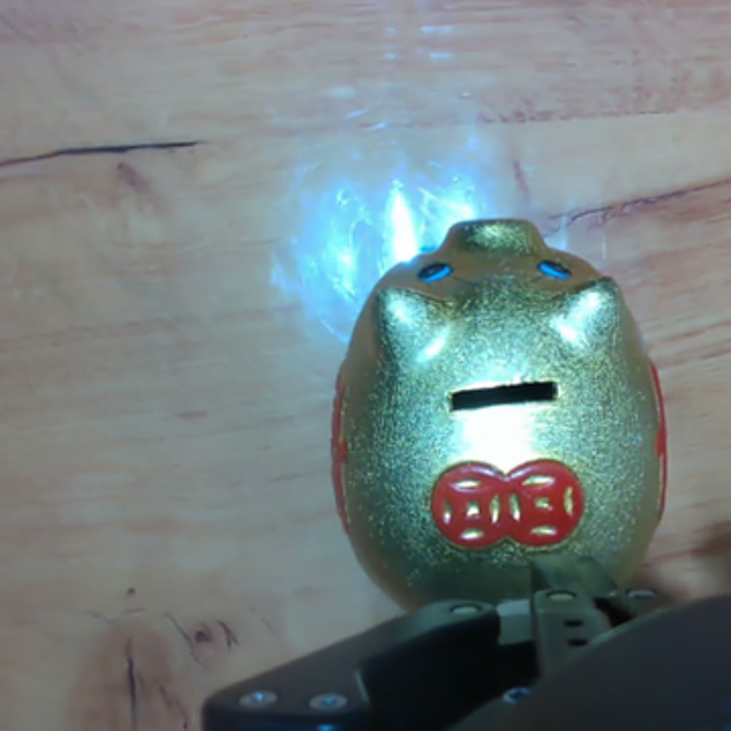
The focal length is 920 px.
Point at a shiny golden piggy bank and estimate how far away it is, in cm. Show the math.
Position in the image: (500, 425)
Opposite edges: (333, 421), (660, 399)
Size in pixels = sqrt((660 - 333)**2 + (421 - 399)**2) = 328 px
True size ~ 12.0 cm
Distance = focal length * true size / size in pixels = 920 * 12.0 / 328 = 33.7 cm
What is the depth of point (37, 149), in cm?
43.3
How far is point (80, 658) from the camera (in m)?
0.430
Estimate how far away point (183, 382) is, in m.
0.431
